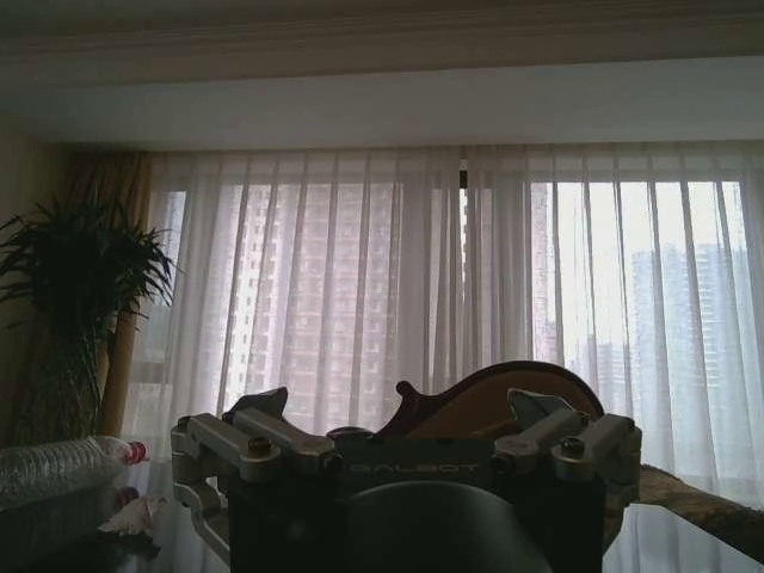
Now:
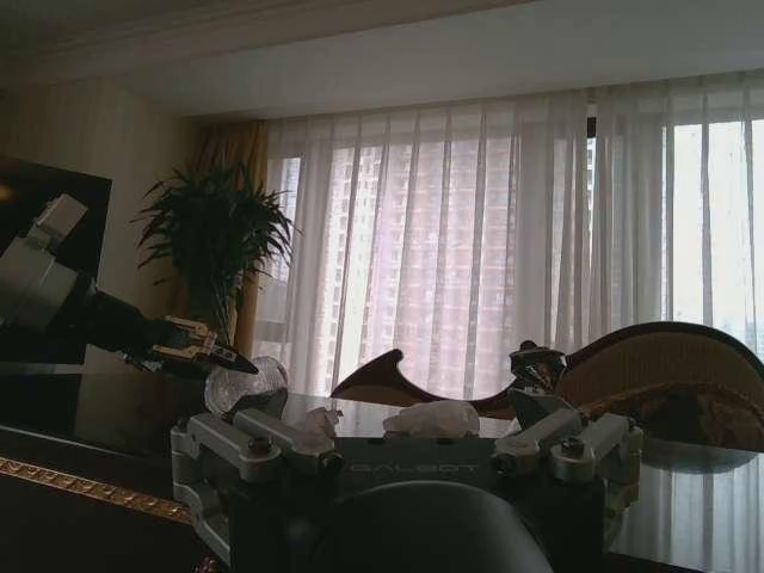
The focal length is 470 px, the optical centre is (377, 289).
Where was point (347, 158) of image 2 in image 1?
[235, 196]
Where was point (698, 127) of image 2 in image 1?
[550, 185]
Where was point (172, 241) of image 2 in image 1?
[32, 280]
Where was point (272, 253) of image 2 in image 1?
[151, 293]
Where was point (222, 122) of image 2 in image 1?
[99, 151]
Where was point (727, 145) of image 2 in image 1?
[572, 202]
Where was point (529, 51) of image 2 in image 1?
[405, 111]
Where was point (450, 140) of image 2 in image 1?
[336, 184]
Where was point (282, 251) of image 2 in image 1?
[161, 291]
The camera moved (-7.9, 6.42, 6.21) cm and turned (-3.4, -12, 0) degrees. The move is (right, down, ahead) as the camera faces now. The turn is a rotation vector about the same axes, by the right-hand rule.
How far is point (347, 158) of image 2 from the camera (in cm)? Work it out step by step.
Match in image 1: (235, 196)
Lens distortion: small
With the camera's turn undone = (235, 196) rotated by (3.4, 12, 0) degrees = (336, 171)
Shift in y = 171 - 158 = 13 px
Pixels from centre = 171 - 289 = -118 px
Depth = (focal length * move down - pixels from centre * move ahead) / shift = (470 * 6.42 - (-118) * 6.21) / 13 = (3017.4 - (-732.78)) / 13 = 3750.18 / 13 = 288.5 cm
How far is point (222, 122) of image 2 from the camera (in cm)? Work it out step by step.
Match in image 1: (99, 151)
Lens distortion: small
With the camera's turn undone = (99, 151) rotated by (3.4, 12, 0) degrees = (215, 135)
Shift in y = 135 - 122 = 13 px
Pixels from centre = 135 - 289 = -154 px
Depth = (focal length * move down - pixels from centre * move ahead) / shift = (470 * 6.42 - (-154) * 6.21) / 13 = (3017.4 - (-956.34)) / 13 = 3973.74 / 13 = 305.7 cm
